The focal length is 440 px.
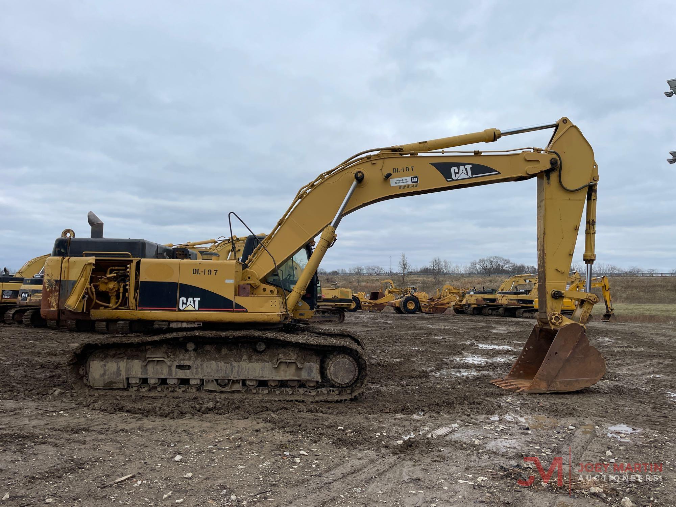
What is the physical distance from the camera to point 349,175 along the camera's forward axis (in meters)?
7.36

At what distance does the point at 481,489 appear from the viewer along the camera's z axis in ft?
12.7

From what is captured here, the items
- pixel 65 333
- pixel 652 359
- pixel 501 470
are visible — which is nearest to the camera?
pixel 501 470

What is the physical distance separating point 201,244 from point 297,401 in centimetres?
1445

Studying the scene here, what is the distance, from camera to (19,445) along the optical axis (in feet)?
15.5

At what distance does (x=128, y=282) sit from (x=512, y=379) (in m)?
6.75

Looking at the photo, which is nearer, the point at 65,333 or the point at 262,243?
the point at 262,243

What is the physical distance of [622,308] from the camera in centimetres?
3562

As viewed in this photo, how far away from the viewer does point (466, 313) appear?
28.9 meters

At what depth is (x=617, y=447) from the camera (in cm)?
491

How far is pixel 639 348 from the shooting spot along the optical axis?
1352 centimetres

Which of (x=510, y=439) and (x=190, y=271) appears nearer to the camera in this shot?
(x=510, y=439)

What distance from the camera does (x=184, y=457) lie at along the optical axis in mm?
4512

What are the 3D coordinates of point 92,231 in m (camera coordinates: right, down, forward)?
(-5.82, -0.52, 10.46)

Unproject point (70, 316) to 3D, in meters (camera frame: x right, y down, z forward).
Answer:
(-4.13, 0.97, 6.80)

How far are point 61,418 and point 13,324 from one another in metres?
14.9

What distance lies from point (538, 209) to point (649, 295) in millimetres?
55250

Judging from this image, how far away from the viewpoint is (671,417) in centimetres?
609

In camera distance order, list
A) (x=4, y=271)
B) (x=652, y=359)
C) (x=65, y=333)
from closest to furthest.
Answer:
(x=652, y=359), (x=65, y=333), (x=4, y=271)

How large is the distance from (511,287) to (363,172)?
24034 mm

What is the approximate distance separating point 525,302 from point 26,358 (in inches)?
931

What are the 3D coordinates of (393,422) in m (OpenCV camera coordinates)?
(0.72, 2.19, 5.71)

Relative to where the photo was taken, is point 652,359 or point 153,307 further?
point 652,359
